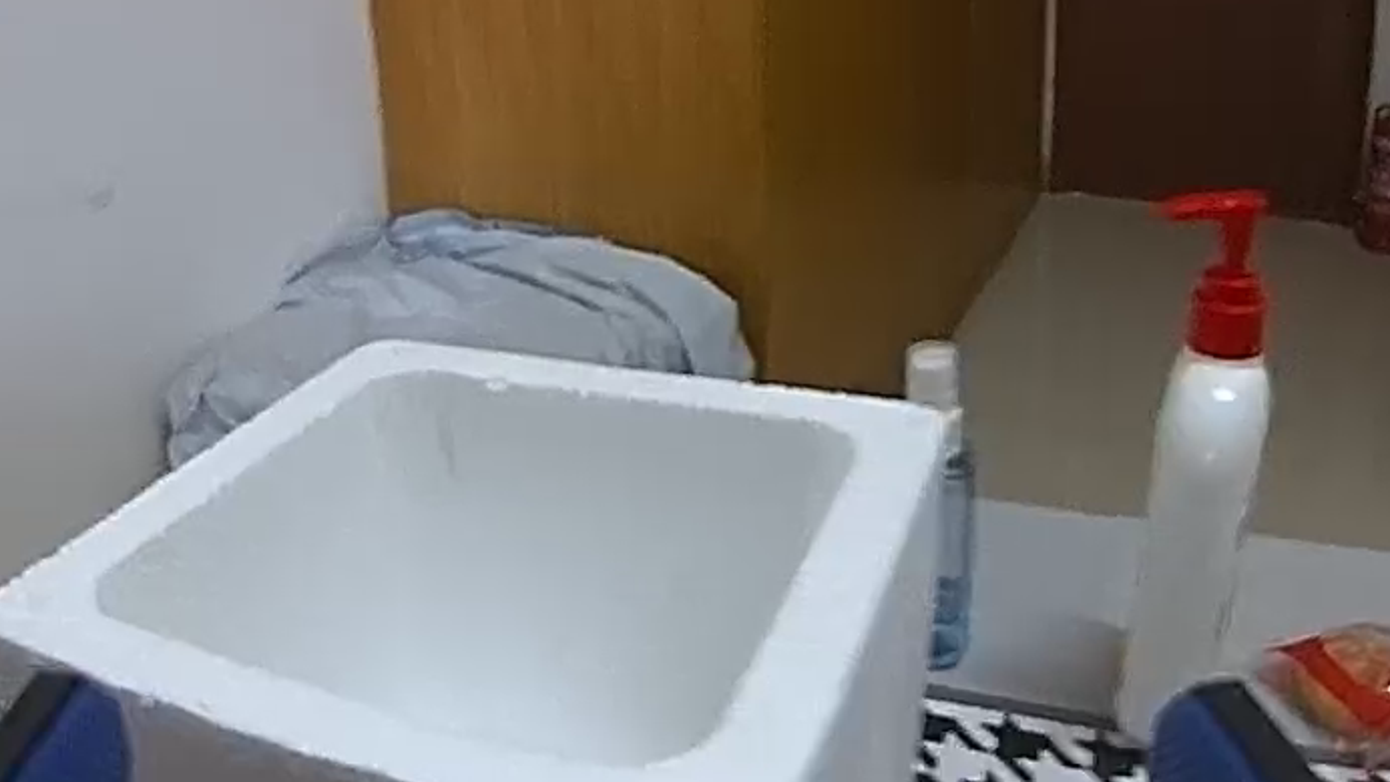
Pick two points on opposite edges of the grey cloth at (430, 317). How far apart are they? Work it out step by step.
Real size: about 63.6 cm
Edges: (198, 353), (702, 276)
Apparent size = sqrt((702 - 198)^2 + (353 - 276)^2) = 510 px
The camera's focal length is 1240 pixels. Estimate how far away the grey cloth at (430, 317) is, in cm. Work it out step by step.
Depth = focal length * real size / apparent size = 1240 * 63.6 / 510 = 154.6 cm
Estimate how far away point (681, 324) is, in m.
1.502
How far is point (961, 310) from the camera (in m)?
2.813
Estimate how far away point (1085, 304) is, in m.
2.915
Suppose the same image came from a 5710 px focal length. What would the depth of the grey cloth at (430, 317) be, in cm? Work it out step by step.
Depth = focal length * real size / apparent size = 5710 * 63.6 / 510 = 712.1 cm
